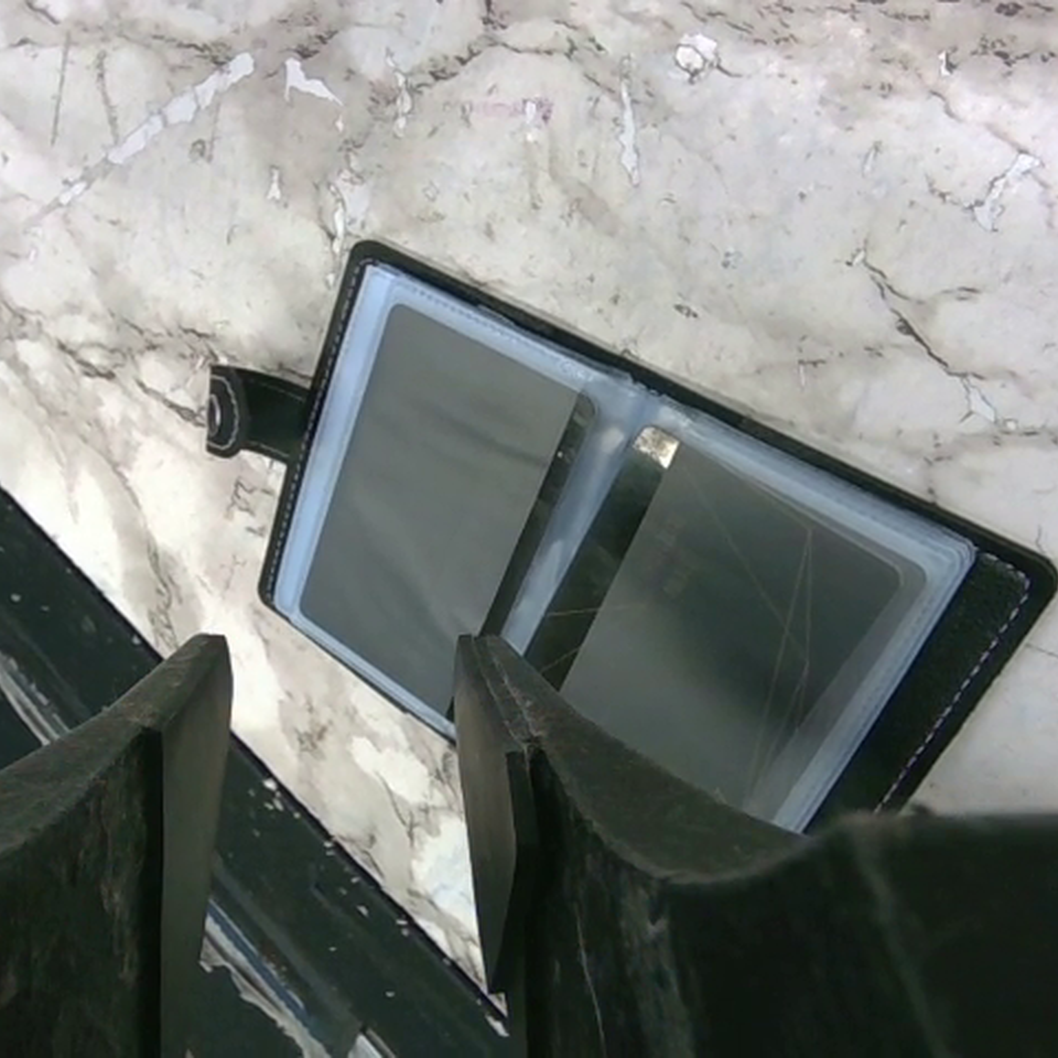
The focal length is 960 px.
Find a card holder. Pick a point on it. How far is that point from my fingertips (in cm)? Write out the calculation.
Where the fingertips would meet: at (344, 653), depth ≈ 14.9 cm
Card holder: at (774, 618), depth ≈ 17.5 cm
Forward = object depth − fingertip depth = 17.5 − 14.9 = 2.6 cm
Right of the fingertips ≈ 7.8 cm
Down from the fingertips ≈ -0.3 cm
Straight-line distance = √(forward² + right² + down²) = √(2.6² + 7.8² + (-0.3)²) = 8.2 cm
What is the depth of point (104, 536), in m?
0.316
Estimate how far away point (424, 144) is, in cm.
21.4
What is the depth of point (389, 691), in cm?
23.8
